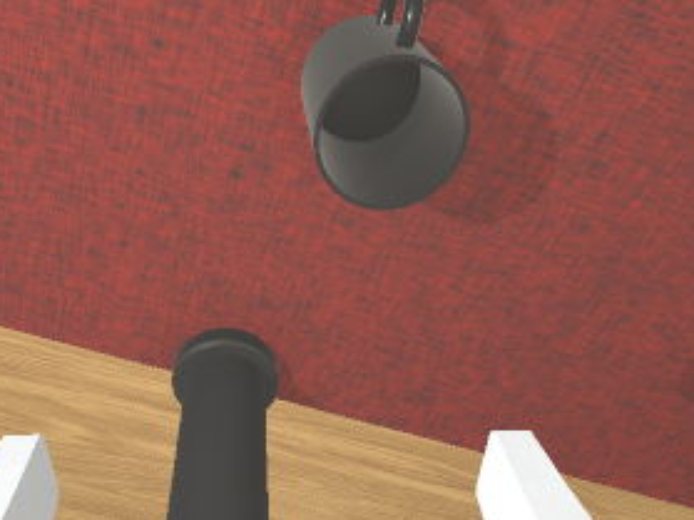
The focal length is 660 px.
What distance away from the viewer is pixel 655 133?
0.503 meters

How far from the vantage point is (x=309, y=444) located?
5.905 ft

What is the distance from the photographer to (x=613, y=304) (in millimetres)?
567

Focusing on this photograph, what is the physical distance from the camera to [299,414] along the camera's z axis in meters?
1.746

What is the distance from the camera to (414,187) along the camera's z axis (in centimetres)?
38.9

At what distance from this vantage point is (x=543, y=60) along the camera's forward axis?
0.469 metres

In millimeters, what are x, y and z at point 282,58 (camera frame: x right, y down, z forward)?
(-44, -125, 445)

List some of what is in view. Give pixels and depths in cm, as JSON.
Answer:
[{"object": "mug", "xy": [386, 105], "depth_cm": 46.4}]

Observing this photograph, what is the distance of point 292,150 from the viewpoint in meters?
0.473

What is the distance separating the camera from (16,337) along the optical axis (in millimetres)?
1529

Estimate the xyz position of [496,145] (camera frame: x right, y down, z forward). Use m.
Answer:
(0.099, -0.074, 0.491)
